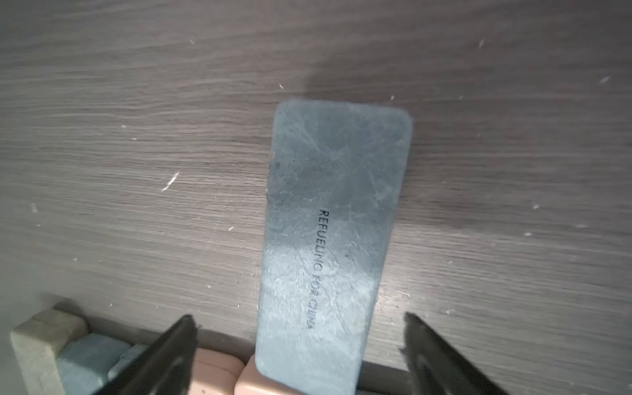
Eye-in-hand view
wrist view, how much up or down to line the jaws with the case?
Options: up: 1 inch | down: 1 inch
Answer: up: 1 inch
